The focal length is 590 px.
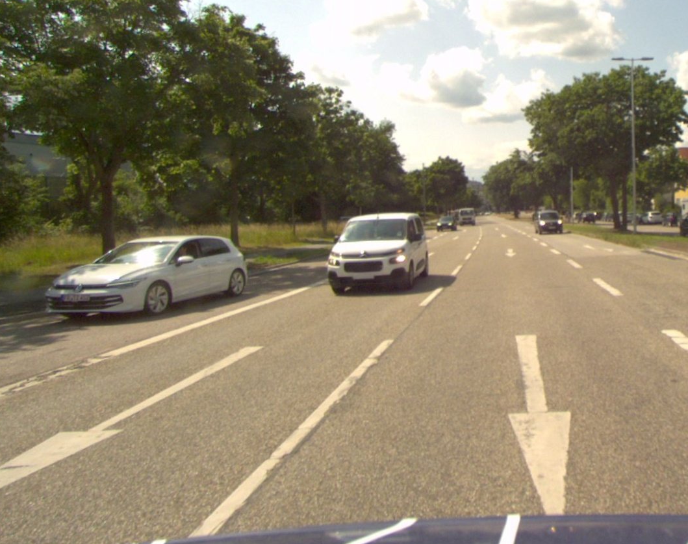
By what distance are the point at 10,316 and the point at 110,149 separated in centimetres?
1263

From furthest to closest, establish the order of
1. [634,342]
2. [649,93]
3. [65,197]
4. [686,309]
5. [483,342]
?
[65,197] > [649,93] > [686,309] > [483,342] > [634,342]

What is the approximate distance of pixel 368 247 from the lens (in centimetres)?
1368

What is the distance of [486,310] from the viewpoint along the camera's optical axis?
10.2 meters

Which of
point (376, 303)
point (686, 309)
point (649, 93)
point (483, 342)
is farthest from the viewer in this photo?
point (649, 93)

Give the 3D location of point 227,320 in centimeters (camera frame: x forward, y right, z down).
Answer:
(1189, -187, 84)

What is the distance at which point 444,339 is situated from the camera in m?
8.17

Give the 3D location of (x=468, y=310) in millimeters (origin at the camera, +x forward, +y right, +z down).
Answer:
(10365, 2248, 709)

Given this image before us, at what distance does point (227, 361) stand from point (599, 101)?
31998 millimetres

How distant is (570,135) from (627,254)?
1571 cm

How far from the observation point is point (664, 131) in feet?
102

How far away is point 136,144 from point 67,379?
18.4 metres

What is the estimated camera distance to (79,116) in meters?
19.4

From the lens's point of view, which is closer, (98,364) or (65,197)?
(98,364)

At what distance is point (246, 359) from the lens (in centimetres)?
824

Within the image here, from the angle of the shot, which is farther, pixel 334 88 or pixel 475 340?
pixel 334 88

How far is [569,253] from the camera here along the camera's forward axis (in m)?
22.0

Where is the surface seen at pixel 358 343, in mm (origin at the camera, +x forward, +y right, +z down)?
(8508, 309, 974)

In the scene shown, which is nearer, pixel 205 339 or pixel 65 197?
pixel 205 339

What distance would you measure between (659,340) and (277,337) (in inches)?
217

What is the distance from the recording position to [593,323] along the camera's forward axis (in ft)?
27.1

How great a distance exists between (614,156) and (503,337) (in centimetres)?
2936

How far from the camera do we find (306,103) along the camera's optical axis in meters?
34.4
